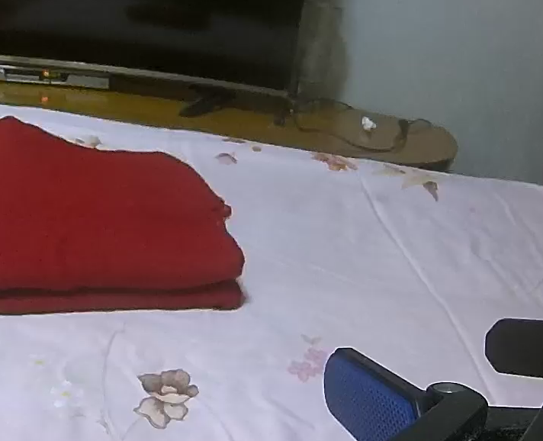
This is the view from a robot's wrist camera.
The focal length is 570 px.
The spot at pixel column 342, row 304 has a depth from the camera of 0.553 m.
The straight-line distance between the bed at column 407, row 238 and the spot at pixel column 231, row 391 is 0.378 m.
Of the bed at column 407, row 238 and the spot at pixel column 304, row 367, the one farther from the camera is the bed at column 407, row 238.
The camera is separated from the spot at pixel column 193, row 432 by 0.368 m.
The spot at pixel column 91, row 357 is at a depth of 0.408 m.
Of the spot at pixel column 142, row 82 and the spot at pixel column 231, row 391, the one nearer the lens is the spot at pixel column 231, row 391.
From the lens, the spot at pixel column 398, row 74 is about 1.541 m away.
